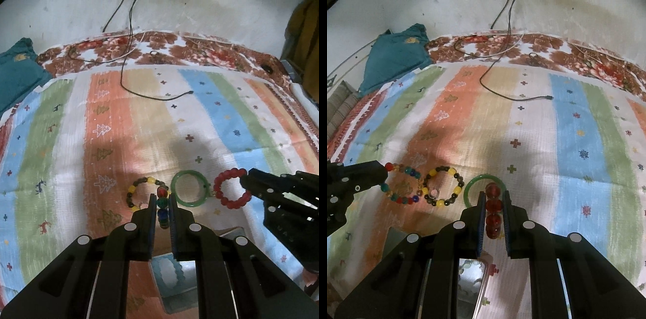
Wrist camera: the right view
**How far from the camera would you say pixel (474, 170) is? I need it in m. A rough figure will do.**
Roughly 0.27m.

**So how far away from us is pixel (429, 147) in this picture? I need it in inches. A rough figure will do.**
Roughly 12in.

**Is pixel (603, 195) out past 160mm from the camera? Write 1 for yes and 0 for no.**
1

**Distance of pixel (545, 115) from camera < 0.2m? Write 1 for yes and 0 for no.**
0

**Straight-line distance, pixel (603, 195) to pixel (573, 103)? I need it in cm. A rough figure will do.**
Roughly 26cm.

